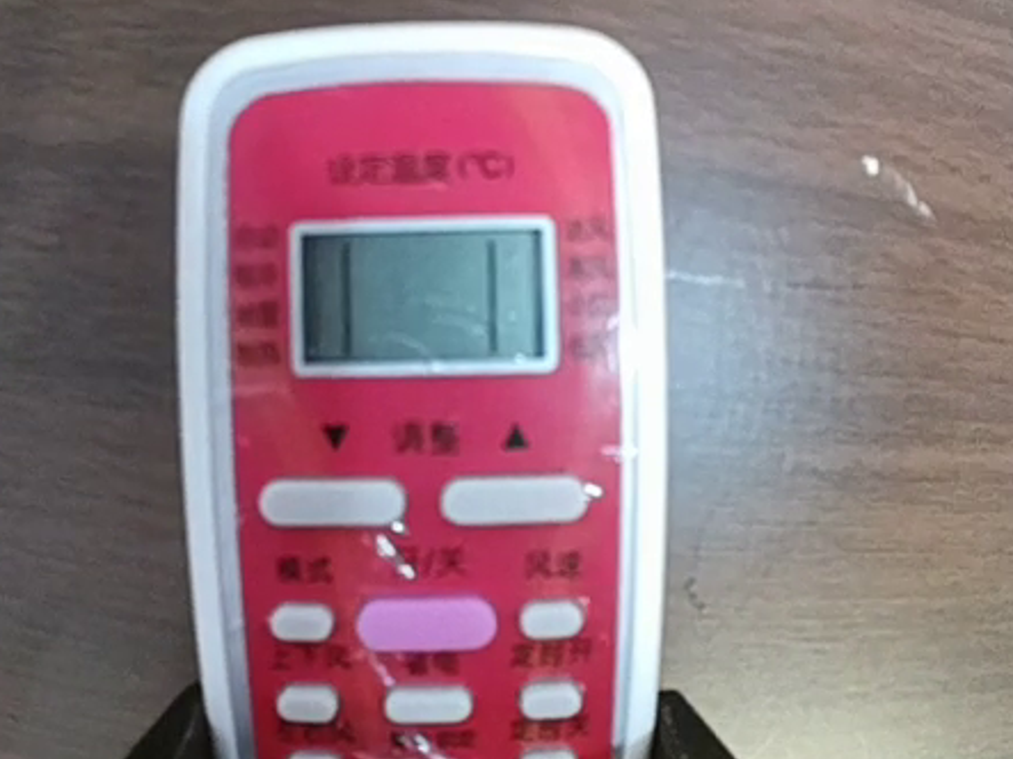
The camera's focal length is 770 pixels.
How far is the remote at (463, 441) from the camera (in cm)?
7.9
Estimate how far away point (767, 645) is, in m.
0.10
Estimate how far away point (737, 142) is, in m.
0.10
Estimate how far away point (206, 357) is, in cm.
7.5
